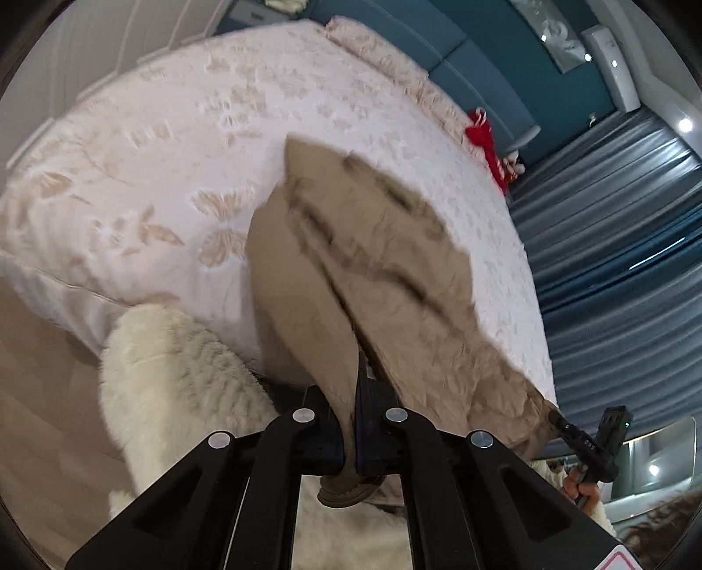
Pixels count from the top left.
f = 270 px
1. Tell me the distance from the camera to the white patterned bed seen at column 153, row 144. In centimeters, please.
25.8 centimeters.
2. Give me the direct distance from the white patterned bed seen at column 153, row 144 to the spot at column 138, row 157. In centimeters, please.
3.3 centimeters.
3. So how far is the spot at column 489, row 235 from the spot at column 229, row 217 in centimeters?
98.9 centimeters.
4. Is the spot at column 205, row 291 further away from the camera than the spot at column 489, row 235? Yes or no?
No.
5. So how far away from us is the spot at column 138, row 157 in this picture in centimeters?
23.9 centimeters.
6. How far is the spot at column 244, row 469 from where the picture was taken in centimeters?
6.3 centimeters.
